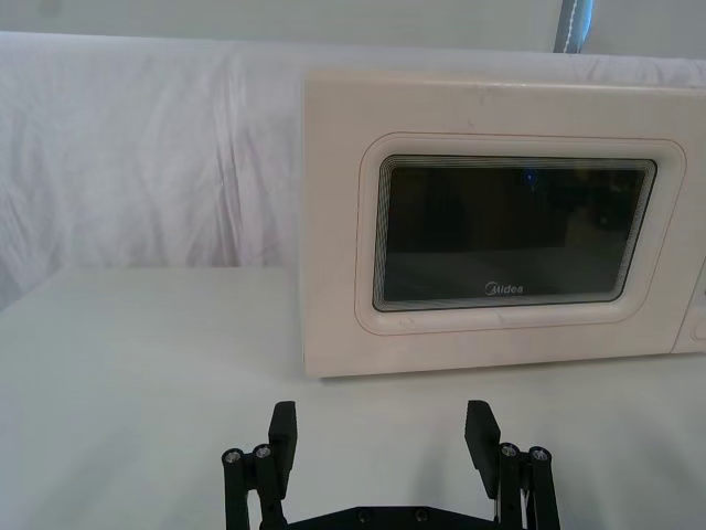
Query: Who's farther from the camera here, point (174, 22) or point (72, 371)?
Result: Point (174, 22).
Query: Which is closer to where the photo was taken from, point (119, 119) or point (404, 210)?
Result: Point (404, 210).
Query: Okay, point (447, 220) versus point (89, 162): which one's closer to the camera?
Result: Point (447, 220).
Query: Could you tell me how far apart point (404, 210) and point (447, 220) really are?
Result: 3.6 centimeters.
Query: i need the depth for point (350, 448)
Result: 31.8 centimeters.
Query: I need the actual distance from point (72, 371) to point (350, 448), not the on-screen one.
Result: 27.0 centimeters.
